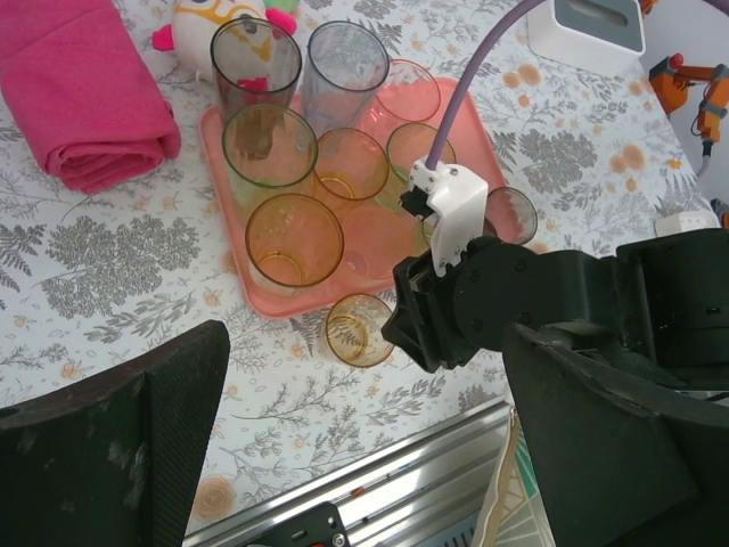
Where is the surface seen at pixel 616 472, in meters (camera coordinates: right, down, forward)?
(0.048, 0.037, 0.082)

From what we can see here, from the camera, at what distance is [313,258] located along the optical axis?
1.521ft

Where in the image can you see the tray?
(216,148)

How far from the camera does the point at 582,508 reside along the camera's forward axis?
95mm

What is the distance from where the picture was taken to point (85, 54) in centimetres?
43.4

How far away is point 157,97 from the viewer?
467 mm

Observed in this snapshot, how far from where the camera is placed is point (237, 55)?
0.46 m

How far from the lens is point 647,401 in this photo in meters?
0.08

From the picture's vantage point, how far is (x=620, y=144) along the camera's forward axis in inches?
28.57

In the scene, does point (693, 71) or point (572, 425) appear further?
point (693, 71)

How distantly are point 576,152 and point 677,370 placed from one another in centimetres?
54.6

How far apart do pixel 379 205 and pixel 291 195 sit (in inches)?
7.25

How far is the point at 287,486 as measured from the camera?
0.46 metres

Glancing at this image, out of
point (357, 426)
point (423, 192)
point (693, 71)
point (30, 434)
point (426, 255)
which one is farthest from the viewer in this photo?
point (693, 71)

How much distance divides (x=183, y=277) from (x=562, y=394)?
44.1 cm

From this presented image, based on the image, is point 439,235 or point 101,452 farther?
point 439,235

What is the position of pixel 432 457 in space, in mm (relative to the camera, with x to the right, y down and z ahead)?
(82, 208, 505)

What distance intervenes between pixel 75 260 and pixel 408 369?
375 millimetres
